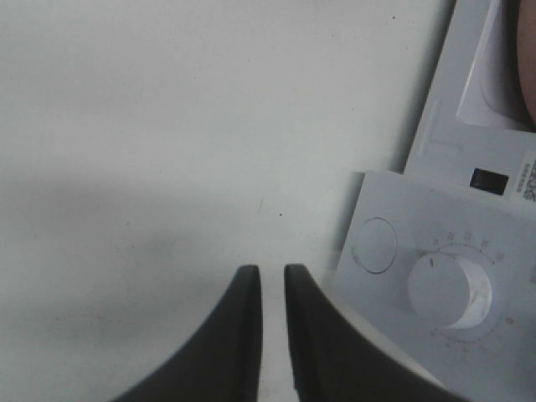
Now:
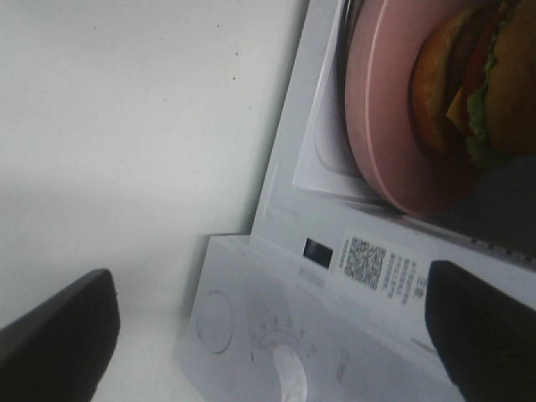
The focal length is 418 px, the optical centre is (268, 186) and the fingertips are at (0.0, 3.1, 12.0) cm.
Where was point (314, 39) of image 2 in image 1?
out of view
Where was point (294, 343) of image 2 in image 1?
[475, 254]
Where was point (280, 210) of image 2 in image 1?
[441, 145]
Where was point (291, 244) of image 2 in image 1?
[456, 176]
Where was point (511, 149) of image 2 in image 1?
out of view
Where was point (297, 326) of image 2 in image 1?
[479, 237]
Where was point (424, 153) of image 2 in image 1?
out of view
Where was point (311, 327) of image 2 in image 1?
[496, 236]
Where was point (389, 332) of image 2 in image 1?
out of view
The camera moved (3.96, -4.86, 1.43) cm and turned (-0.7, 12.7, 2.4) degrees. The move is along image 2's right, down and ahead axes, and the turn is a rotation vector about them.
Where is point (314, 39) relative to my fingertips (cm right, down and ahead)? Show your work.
Match in image 1: out of view, so can't triangulate
Estimated depth ≈ 27.3 cm
Right of the camera = (x − centre x) × depth / focal length = (314 − 268) × 27.3 / 418 = 3.0 cm
Down from the camera = (y − centre y) × depth / focal length = (39 − 186) × 27.3 / 418 = -9.6 cm
Offset = (right, down, depth) − fingertips = (3.0, -9.6, 27.3) − (0.0, 3.1, 12.0) = (3.0, -12.7, 15.3) cm
Would closing now pinch that exact spot? no
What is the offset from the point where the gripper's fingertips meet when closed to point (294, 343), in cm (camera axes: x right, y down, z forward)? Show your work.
Match in image 1: (475, 254)
Lens distortion: small
Without the rotation = (475, 254) rotated by (0.7, -12.7, -2.4) degrees = (372, 237)
Disparity in y = 237 − 343 = -106 px
Pixels from centre = 237 − 186 = 51 px
Depth = (focal length × move down − pixels from centre × move ahead) / disparity = (418 × (-4.86) − 51 × 1.43) / (-106) = (-2031.48 − 72.93) / (-106) = -2104.41 / (-106) = 19.9 cm
Right of the camera = (x − centre x) × depth / focal length = (294 − 268) × 19.9 / 418 = 1.2 cm
Down from the camera = (y − centre y) × depth / focal length = (343 − 186) × 19.9 / 418 = 7.5 cm
Offset = (right, down, depth) − fingertips = (1.2, 7.5, 19.9) − (0.0, 3.1, 12.0) = (1.2, 4.4, 7.9) cm
Would closing now pinch that exact spot? no
